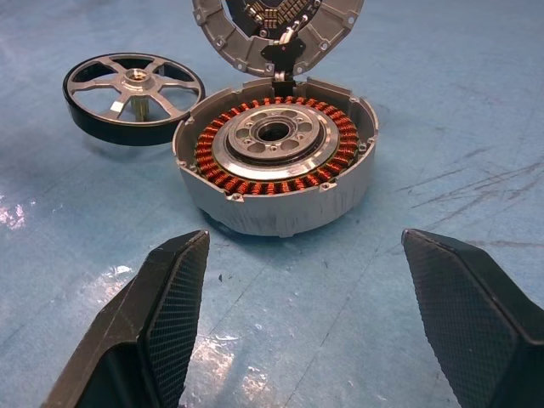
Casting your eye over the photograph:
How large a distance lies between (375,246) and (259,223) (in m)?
0.054

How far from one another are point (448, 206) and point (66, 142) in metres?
0.237

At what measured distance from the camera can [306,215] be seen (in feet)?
0.455

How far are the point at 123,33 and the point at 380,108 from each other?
11.43 inches

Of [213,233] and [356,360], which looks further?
[213,233]

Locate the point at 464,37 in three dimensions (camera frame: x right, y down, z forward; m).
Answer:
(0.165, -0.140, 0.279)

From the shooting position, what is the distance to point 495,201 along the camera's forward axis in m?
0.161

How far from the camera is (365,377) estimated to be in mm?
116

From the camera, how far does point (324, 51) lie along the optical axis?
179 millimetres

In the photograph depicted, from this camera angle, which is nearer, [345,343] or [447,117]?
[345,343]

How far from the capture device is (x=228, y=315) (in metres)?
0.135

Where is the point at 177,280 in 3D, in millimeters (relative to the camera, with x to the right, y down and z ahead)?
(-21, 17, 77)

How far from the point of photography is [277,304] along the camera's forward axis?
5.38 inches

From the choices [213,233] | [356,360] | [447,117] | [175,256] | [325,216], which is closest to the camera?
[175,256]

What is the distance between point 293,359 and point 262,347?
0.041 ft

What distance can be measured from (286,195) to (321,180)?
26 mm

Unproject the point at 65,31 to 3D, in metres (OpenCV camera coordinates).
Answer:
(-0.227, -0.194, 0.375)

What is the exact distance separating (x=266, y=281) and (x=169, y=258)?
71 millimetres

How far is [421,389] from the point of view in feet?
0.366

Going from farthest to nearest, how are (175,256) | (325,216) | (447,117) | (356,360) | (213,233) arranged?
(447,117), (213,233), (325,216), (356,360), (175,256)

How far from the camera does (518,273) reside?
136mm

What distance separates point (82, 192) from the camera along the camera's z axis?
192 millimetres

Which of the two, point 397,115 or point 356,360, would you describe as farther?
point 397,115
